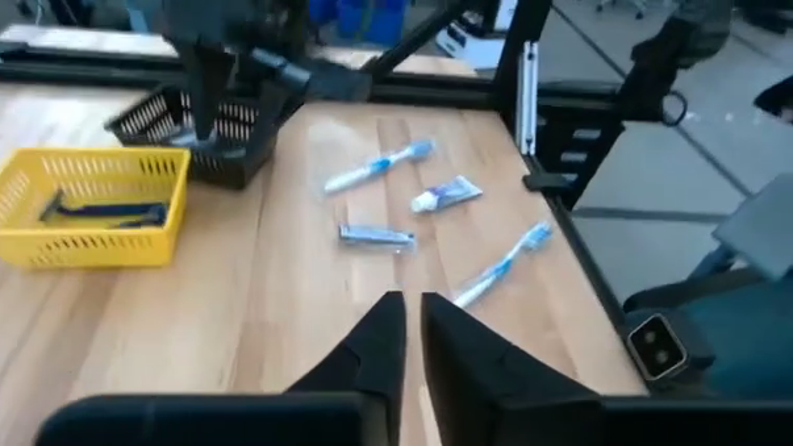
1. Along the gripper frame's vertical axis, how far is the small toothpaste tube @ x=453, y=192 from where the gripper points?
Shift 5.7 centimeters down.
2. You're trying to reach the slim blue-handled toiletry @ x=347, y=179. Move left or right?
Left!
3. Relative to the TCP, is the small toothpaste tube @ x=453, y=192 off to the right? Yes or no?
yes
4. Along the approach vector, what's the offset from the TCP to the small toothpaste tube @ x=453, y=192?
The small toothpaste tube @ x=453, y=192 is 37.1 centimeters ahead.
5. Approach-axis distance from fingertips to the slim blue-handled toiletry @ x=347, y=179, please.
About 38.2 centimeters, forward only.
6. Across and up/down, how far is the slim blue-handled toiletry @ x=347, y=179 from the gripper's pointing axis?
You'd move 4.3 centimeters left and 4.5 centimeters down.
